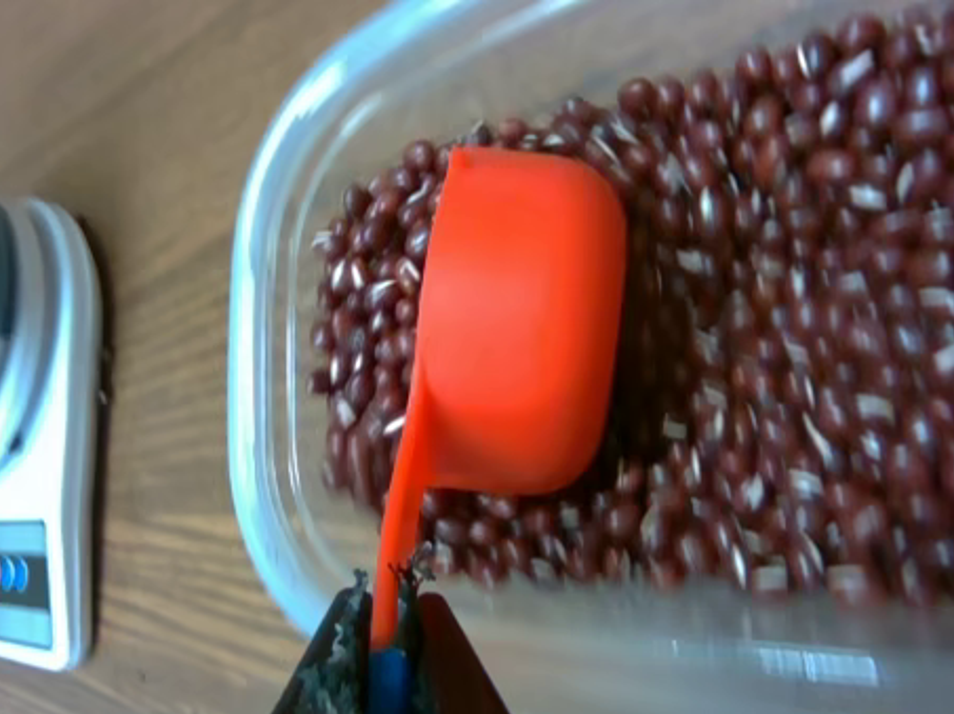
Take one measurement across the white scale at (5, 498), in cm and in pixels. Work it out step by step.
Physical size ≈ 20.9 cm
Edges: (1, 656), (22, 201)
Size in pixels = √((22 − 1)² + (656 − 201)²) = 455 px
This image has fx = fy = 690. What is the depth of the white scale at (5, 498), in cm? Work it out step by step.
Depth = focal length × physical size ÷ size in pixels = 690 × 20.9 ÷ 455 = 31.7 cm
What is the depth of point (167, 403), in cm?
27.8
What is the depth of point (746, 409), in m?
0.117
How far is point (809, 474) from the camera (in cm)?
10.9
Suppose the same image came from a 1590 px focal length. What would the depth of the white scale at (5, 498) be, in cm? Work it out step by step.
Depth = focal length × physical size ÷ size in pixels = 1590 × 20.9 ÷ 455 = 73.0 cm
